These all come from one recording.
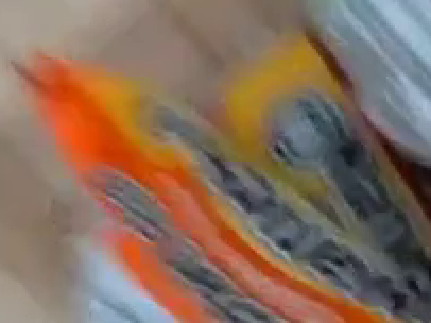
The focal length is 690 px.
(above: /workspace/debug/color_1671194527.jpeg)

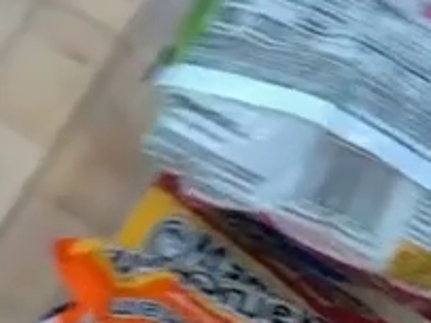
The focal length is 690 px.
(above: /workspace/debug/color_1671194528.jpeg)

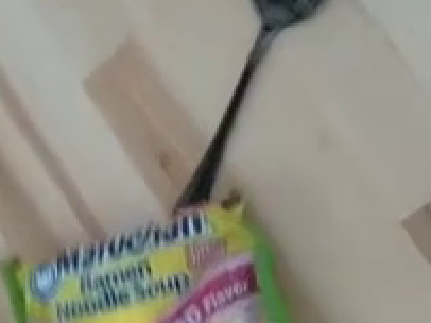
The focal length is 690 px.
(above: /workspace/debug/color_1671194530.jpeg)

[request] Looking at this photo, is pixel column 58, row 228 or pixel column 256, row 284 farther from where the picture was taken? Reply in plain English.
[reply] That would be pixel column 58, row 228.
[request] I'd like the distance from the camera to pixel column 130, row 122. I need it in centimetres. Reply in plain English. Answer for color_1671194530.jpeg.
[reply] About 35.6 cm from the camera.
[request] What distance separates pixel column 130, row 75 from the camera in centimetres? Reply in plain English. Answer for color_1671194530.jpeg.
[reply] Approximately 35.7 cm.
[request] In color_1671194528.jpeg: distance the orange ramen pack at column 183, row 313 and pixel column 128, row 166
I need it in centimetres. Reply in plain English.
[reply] Roughly 12.8 cm in a straight line.
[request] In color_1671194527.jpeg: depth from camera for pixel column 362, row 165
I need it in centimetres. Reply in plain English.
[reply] Approximately 19.6 cm.
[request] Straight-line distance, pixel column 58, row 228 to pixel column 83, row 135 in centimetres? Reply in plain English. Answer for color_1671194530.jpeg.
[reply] It's about 5.2 cm.
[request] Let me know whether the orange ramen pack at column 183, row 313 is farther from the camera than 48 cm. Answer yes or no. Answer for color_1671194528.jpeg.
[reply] no
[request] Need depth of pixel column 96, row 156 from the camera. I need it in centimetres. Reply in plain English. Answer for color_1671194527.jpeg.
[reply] Maybe 15.6 cm.
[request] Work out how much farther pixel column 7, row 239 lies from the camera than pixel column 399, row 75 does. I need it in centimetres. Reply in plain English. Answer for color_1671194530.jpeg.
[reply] By about 6.8 cm.
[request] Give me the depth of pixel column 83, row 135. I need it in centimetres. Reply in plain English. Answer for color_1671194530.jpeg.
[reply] I'd say 36.5 cm.
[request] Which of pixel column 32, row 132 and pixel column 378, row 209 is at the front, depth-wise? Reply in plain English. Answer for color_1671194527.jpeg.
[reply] The closer one is pixel column 378, row 209.
